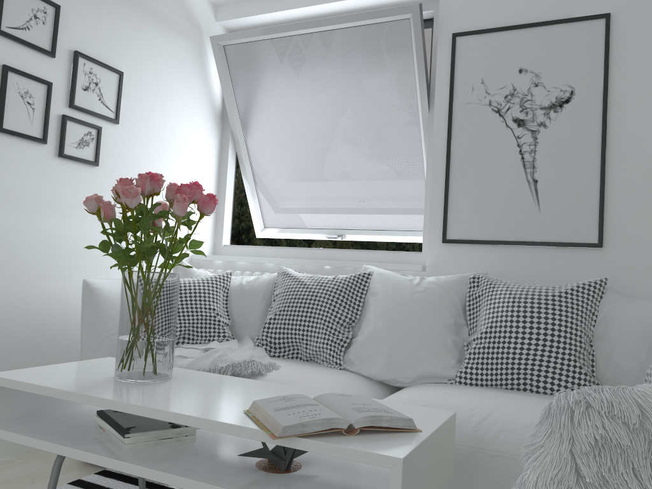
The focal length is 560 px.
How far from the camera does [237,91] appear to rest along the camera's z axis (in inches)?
138

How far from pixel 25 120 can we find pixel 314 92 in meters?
1.56

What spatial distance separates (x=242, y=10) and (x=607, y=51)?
2.09 m

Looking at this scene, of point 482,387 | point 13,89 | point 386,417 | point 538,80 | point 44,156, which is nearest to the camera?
point 386,417

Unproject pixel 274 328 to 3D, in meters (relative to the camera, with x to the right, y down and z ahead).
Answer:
(-0.23, 0.38, 2.58)

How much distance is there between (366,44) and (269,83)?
0.67 m

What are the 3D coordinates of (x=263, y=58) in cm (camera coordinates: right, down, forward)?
(-37, -110, 334)

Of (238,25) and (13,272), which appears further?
(238,25)

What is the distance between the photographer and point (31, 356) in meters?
2.45

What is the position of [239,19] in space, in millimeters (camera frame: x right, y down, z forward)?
(-537, -1392, 3492)

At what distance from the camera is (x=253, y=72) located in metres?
3.41

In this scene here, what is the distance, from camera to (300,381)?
2.08 meters

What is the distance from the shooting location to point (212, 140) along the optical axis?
3557mm

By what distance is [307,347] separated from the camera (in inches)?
97.7

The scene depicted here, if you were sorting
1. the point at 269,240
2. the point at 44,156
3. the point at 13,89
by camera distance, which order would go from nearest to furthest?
the point at 13,89 < the point at 44,156 < the point at 269,240

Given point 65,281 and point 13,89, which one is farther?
point 65,281

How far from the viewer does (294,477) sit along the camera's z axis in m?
1.30

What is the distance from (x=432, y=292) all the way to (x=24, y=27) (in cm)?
204

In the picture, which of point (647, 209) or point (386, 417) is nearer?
point (386, 417)

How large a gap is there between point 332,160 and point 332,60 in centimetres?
59

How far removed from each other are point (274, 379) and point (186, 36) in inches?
85.9

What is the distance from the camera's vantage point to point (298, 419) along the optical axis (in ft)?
3.79

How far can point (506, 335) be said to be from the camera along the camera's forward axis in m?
2.10
